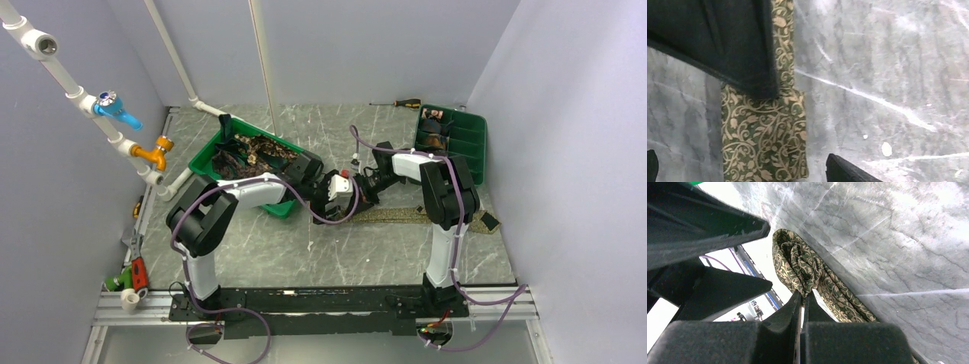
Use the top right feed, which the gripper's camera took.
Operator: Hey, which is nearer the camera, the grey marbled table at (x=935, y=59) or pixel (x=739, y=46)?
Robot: Pixel (x=739, y=46) is nearer the lens.
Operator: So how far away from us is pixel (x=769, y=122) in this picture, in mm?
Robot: 157 mm from the camera.
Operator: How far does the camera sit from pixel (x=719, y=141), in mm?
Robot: 179 mm or so.
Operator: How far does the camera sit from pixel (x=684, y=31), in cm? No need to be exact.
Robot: 12 cm.
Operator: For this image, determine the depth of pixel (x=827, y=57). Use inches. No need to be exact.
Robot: About 8 in.
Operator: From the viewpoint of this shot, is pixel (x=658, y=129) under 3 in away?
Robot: Nope
